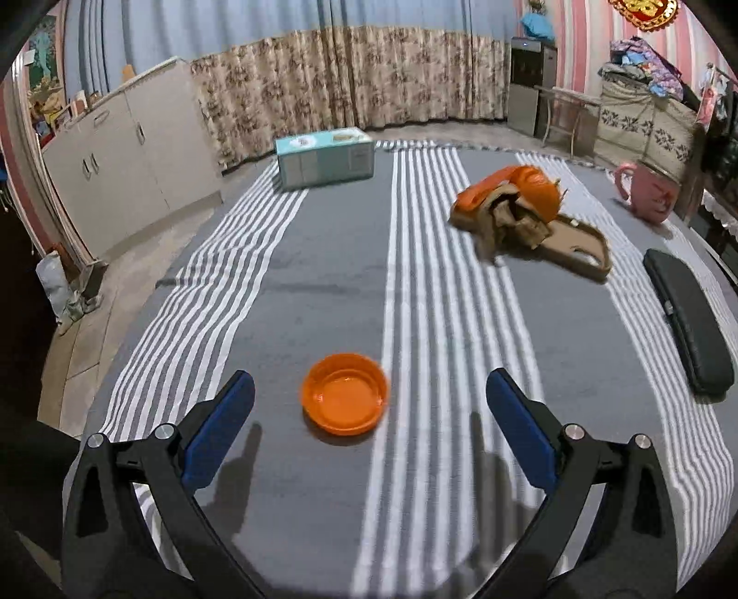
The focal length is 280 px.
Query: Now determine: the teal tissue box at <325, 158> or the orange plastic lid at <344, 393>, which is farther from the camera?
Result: the teal tissue box
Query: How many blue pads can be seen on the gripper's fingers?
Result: Two blue pads
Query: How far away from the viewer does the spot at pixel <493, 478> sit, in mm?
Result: approximately 96 mm
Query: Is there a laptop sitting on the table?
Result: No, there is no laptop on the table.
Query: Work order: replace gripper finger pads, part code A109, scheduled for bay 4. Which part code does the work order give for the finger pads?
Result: The work order gives the part code A109.
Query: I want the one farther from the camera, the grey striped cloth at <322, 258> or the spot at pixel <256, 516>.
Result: the grey striped cloth at <322, 258>
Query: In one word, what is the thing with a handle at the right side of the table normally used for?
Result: Drinking
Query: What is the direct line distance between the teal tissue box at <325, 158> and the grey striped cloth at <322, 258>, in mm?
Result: approximately 142 mm
